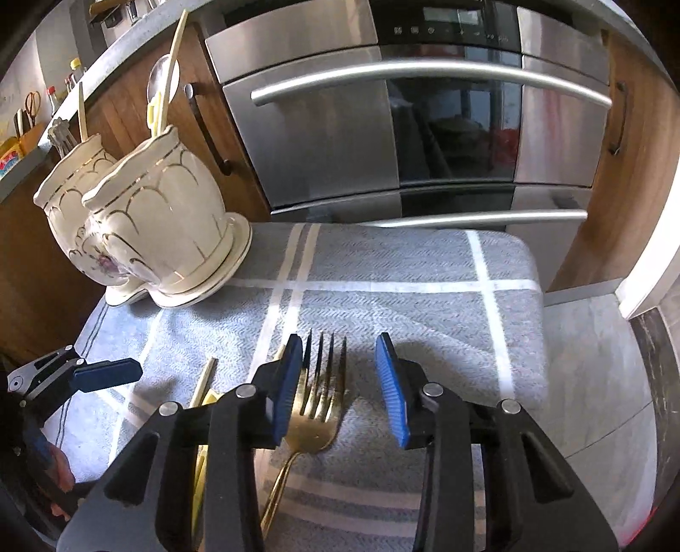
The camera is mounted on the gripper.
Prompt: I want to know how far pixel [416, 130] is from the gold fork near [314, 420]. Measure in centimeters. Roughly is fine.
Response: 34 cm

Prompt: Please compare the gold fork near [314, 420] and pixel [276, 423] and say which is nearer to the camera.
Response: Pixel [276, 423]

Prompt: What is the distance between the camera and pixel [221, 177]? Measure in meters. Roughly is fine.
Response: 0.35 m

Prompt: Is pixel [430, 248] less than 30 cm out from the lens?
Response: Yes

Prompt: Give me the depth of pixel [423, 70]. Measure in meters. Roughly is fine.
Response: 0.19 m

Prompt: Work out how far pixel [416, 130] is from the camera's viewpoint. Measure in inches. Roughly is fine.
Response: 11 in

